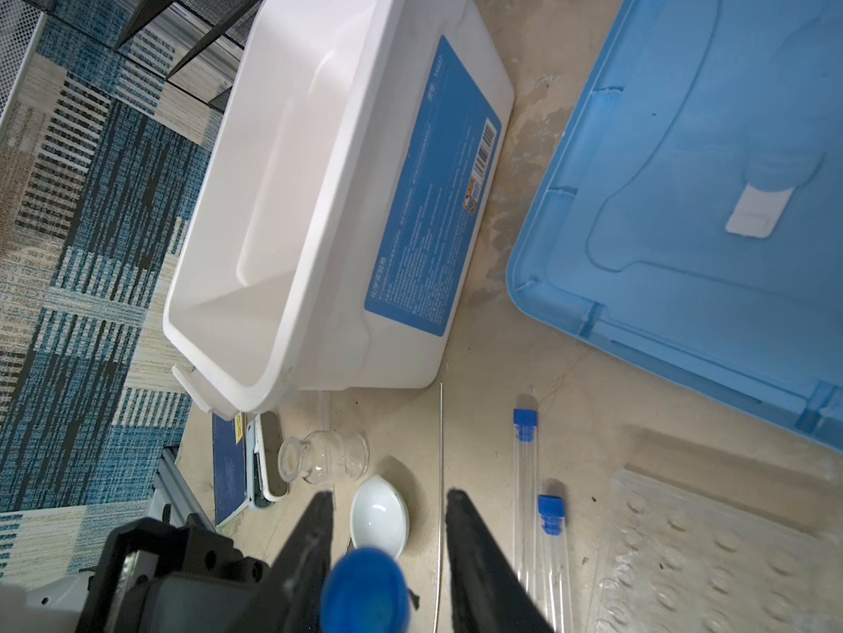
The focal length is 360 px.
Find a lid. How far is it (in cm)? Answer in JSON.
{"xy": [365, 594], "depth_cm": 7.5}
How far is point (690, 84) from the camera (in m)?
0.231
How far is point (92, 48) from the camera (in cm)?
59.1
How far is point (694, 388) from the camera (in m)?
0.190
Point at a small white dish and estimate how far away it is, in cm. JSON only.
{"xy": [380, 517], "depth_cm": 31.1}
